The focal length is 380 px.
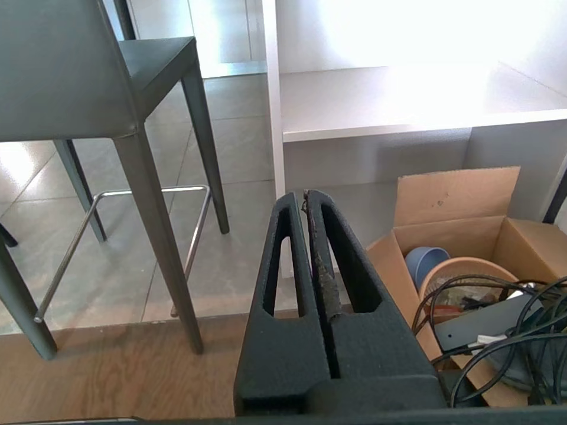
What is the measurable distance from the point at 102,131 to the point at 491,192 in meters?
0.609

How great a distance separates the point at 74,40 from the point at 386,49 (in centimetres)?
61.0

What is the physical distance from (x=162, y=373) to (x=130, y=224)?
0.540 m

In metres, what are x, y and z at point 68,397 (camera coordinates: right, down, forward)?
(-0.412, 0.355, 0.712)

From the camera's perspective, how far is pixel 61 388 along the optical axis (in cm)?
72.9

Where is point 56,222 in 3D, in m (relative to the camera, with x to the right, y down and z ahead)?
(-0.711, 0.032, 1.168)

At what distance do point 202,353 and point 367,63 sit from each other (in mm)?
703

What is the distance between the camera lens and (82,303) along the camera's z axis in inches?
35.37

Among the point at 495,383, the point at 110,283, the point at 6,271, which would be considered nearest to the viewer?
the point at 495,383

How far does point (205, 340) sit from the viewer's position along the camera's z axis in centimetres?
78.8

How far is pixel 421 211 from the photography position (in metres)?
0.672

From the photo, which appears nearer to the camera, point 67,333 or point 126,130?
point 126,130

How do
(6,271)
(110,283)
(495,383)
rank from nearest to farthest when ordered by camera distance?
1. (495,383)
2. (6,271)
3. (110,283)

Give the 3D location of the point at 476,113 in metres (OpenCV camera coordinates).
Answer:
(0.301, -0.154, 0.595)

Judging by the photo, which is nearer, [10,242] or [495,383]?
[495,383]

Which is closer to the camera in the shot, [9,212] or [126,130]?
[126,130]

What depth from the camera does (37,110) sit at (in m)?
0.484

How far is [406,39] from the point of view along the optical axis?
0.793 metres

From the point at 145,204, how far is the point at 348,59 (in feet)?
1.756

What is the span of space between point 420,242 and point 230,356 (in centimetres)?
43.2

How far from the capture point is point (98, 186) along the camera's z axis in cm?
133.3

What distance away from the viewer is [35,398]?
0.716m

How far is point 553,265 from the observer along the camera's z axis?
56.6cm
